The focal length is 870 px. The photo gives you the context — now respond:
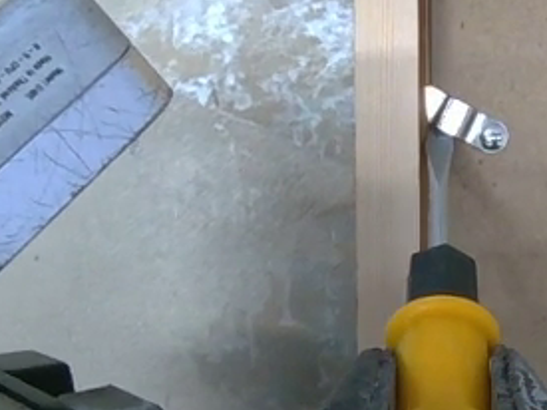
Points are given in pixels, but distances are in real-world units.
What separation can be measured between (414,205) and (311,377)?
56mm

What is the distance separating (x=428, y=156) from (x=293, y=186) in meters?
0.040

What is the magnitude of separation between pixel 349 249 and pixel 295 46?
0.051m

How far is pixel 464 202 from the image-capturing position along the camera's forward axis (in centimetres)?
19.0

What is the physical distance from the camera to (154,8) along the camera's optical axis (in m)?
0.231

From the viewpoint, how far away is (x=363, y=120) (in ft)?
0.623

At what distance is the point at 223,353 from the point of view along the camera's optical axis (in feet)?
0.737

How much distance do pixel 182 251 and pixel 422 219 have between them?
0.069 m

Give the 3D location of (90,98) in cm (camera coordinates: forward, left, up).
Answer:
(12.4, 2.4, 1.4)

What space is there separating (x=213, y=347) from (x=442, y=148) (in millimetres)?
80

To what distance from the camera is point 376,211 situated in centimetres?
18.9

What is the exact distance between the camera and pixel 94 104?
12.4 cm

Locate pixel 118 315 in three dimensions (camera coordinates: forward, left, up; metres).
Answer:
(0.237, 0.039, -0.029)

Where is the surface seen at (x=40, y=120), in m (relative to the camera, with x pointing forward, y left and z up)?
(0.121, 0.029, 0.011)

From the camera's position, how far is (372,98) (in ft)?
0.620

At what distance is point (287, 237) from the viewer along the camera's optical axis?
0.713 feet

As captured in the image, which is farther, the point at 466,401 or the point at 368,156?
the point at 368,156

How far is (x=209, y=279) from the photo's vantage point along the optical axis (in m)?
0.226

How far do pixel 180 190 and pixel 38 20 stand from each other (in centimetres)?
11.0
